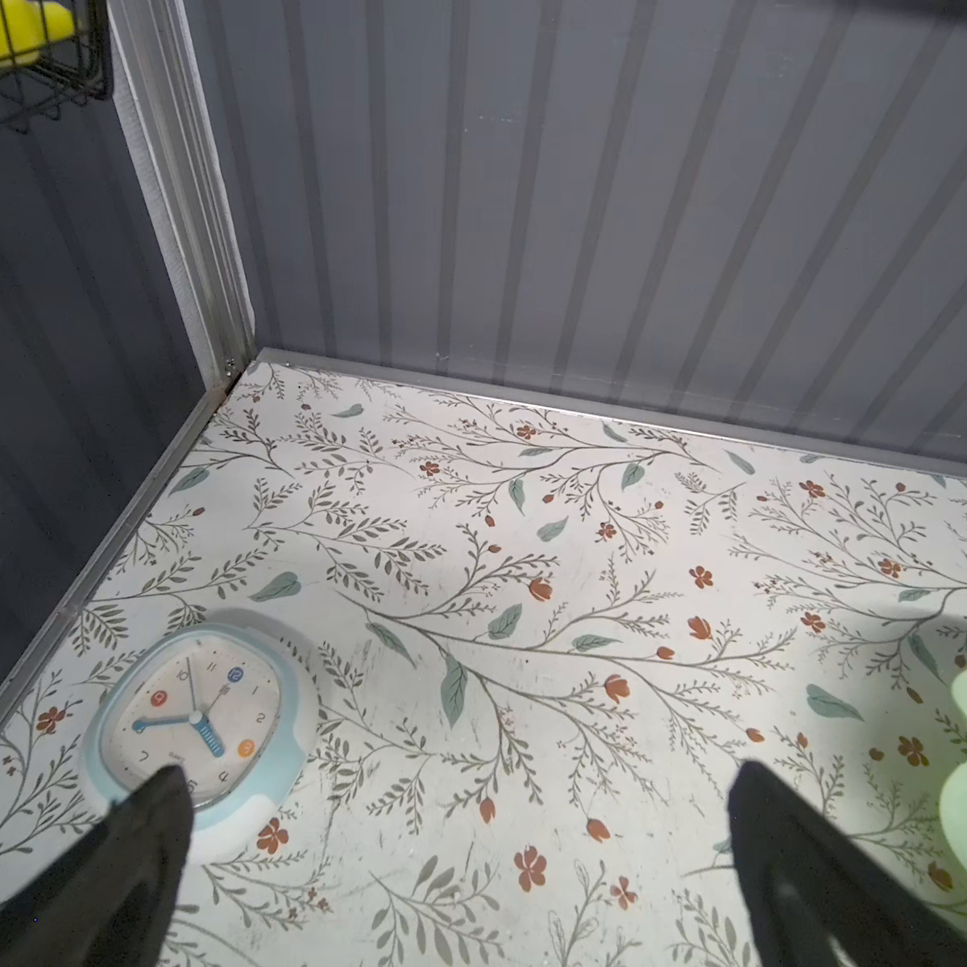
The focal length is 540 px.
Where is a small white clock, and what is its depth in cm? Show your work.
Position in the image: (213, 707)
Edge pixels: (114, 686), (291, 785)
Size in pixels = sqrt((291 - 114)**2 + (785 - 686)**2) = 203 px
True size ~ 10.1 cm
Distance = focal length * true size / size in pixels = 540 * 10.1 / 203 = 26.9 cm
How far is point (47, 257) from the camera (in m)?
0.34
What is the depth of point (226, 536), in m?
0.38
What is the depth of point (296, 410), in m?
0.46
